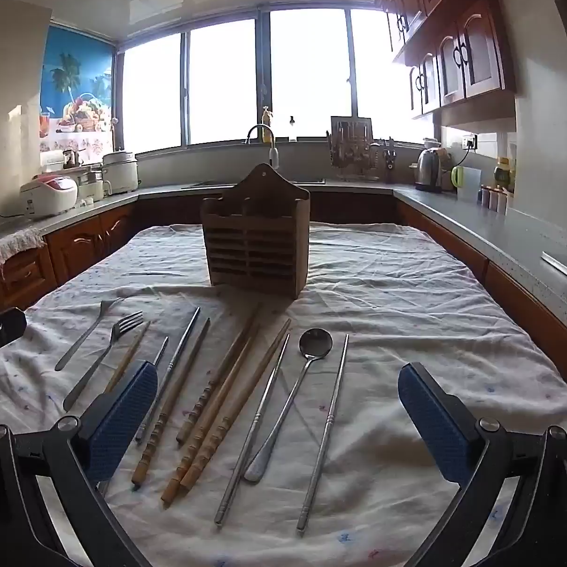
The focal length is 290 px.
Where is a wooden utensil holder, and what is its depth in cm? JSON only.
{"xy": [255, 229], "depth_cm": 38.8}
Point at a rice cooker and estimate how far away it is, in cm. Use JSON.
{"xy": [120, 165], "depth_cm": 166.2}
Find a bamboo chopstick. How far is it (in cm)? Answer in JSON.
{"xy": [240, 341], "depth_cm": 31.7}
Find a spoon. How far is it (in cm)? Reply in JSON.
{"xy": [315, 343], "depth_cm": 29.5}
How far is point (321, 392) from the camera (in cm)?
24.0
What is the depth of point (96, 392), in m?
0.230
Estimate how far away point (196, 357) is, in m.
0.290
